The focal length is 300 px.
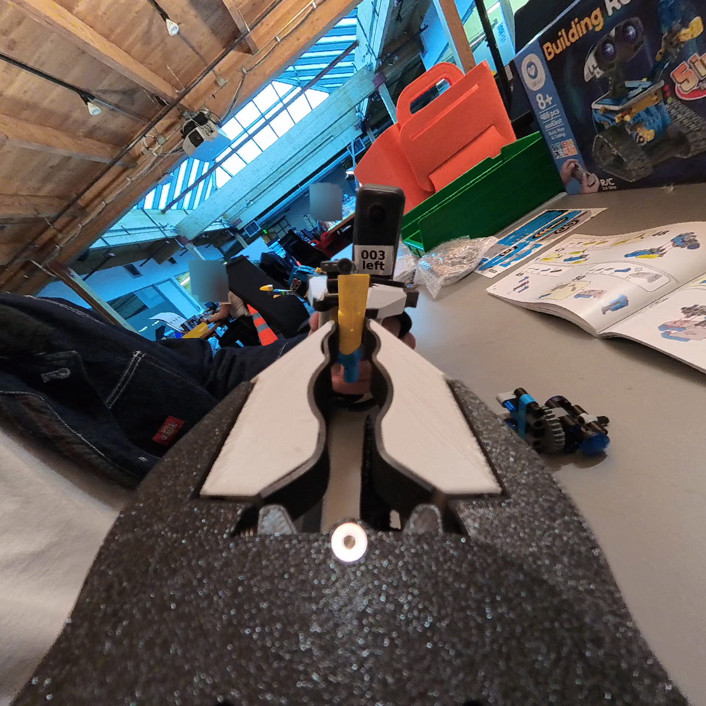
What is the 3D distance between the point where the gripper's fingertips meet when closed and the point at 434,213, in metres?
0.471

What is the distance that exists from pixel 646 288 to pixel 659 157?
236 millimetres

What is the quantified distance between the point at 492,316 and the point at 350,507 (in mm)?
266

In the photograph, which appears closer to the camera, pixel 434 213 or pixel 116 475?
pixel 116 475

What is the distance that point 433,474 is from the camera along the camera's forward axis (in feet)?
0.219

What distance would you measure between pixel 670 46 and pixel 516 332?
0.290 metres

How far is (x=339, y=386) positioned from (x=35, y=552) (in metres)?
0.279

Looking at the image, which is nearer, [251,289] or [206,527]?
[206,527]

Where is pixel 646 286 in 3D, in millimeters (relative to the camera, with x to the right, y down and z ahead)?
(236, -54, 238)

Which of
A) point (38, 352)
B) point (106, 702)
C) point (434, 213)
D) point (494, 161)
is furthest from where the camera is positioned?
point (494, 161)

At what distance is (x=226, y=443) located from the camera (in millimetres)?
74

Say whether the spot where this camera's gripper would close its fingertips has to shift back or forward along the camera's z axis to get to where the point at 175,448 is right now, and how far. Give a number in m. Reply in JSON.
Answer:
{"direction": "back", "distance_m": 0.079}

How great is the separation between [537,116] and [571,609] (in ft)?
2.064

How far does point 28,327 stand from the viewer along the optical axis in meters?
0.295

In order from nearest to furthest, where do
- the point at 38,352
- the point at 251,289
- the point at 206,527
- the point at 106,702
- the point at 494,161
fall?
1. the point at 106,702
2. the point at 206,527
3. the point at 38,352
4. the point at 494,161
5. the point at 251,289

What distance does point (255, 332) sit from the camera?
128.98 inches

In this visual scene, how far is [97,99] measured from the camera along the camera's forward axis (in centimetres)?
332.4

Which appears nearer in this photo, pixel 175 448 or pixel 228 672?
pixel 228 672

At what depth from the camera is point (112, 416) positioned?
1.093 feet

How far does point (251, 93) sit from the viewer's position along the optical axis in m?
4.119

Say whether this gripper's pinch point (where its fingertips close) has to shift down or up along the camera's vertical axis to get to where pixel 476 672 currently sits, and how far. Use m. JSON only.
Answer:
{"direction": "down", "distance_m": 0.057}

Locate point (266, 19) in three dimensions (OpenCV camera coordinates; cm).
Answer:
(-109.1, -418.8, 371.8)

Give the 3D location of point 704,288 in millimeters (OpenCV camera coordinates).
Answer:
(245, -45, 206)

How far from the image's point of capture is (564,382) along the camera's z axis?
0.228m

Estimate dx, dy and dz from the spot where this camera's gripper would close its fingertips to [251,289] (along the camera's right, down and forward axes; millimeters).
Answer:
(-455, -272, 1180)

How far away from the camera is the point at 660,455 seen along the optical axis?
0.159 meters

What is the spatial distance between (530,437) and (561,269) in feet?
0.790
